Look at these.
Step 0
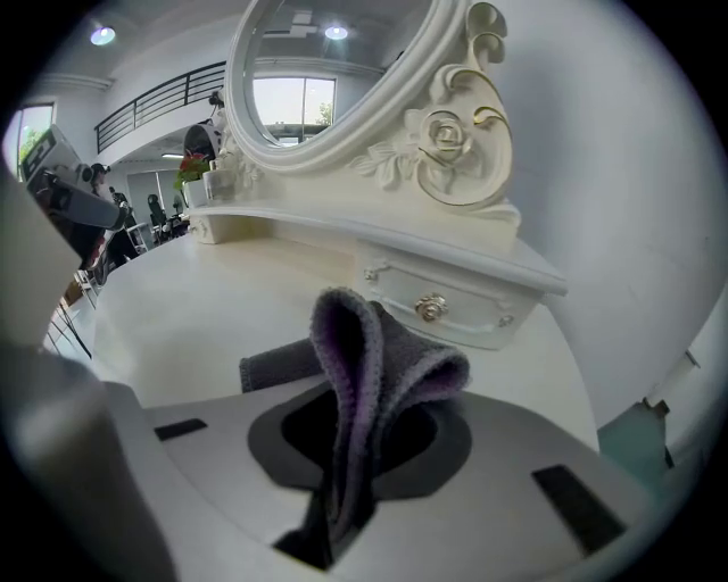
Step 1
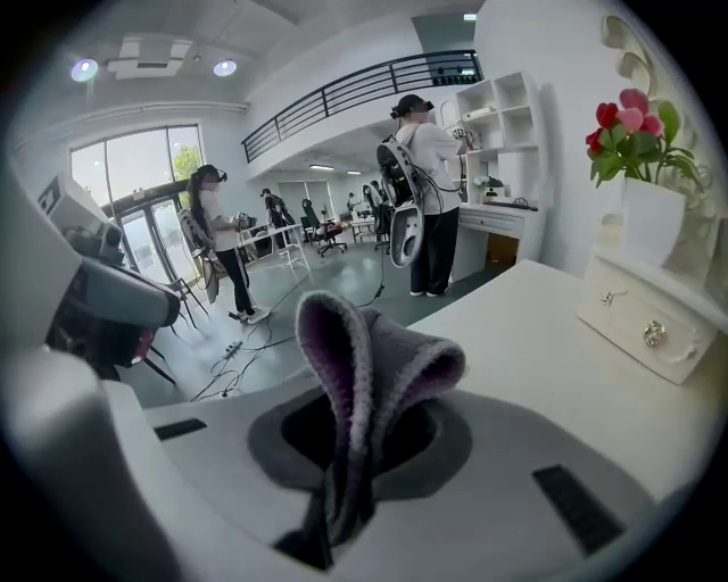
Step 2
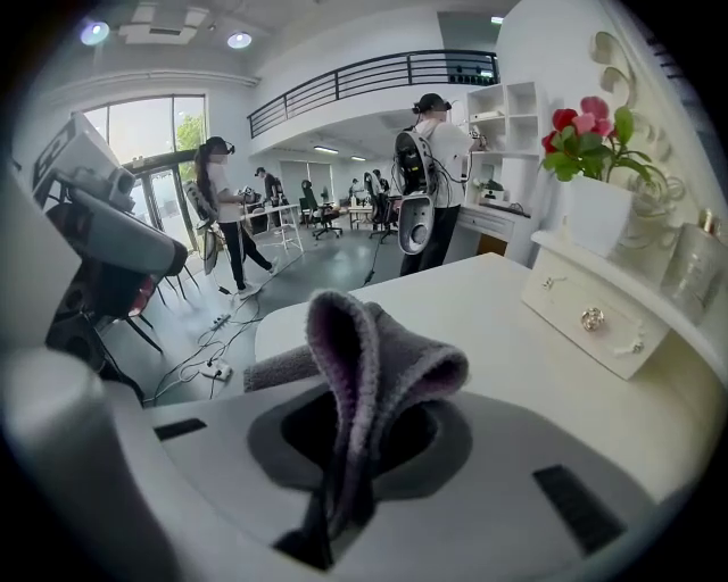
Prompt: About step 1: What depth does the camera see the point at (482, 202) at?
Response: 1440mm

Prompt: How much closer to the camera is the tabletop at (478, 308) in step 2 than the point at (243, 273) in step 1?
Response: 1445mm

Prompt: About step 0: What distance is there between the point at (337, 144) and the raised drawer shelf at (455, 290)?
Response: 252mm

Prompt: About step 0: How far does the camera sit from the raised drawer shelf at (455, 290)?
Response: 120mm

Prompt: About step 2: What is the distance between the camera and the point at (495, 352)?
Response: 125mm

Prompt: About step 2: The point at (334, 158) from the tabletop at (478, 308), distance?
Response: 5597mm

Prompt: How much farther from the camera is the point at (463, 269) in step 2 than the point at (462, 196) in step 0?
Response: 81mm

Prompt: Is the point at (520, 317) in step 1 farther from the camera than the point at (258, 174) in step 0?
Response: no

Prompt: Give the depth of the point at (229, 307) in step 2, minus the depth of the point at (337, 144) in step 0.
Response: 1314mm

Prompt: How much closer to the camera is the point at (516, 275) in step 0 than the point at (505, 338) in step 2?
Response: 45mm

